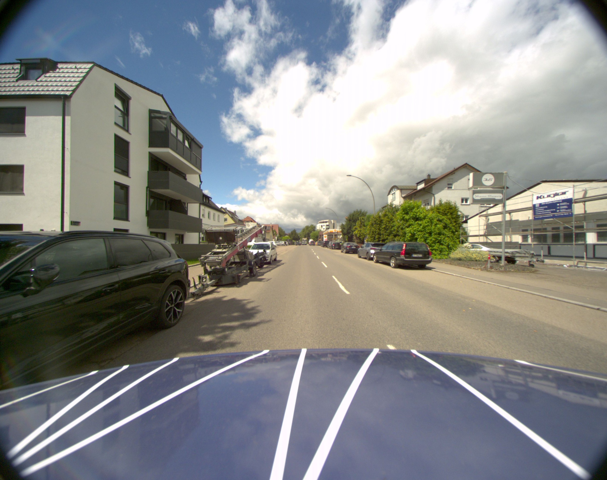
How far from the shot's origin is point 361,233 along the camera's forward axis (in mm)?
35634

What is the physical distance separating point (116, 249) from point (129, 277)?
17.3 inches

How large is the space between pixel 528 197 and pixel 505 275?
13804 millimetres

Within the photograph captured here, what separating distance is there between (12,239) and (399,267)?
65.0ft

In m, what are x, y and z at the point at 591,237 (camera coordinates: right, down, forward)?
(19.03, -0.31, 14.13)

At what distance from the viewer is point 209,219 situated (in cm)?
3563

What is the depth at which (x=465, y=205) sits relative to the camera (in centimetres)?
3363

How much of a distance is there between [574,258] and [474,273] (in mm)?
11669

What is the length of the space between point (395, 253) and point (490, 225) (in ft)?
57.6

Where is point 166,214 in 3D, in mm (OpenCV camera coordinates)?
(-9776, -1996, 15077)

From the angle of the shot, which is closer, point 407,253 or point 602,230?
point 407,253

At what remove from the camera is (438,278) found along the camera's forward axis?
9.47 m

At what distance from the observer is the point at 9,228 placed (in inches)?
399

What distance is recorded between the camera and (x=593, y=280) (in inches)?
361

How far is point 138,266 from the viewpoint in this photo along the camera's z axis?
349 cm

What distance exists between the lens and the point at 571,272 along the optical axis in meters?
11.9

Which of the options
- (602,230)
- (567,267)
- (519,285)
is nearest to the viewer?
(519,285)

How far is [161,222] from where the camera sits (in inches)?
595

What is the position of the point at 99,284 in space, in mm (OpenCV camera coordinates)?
(-2551, 521, 2649)

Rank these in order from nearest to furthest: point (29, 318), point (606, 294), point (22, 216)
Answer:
point (29, 318), point (606, 294), point (22, 216)

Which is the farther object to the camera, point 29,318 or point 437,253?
point 437,253

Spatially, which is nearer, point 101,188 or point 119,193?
point 101,188

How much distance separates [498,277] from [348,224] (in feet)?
97.4
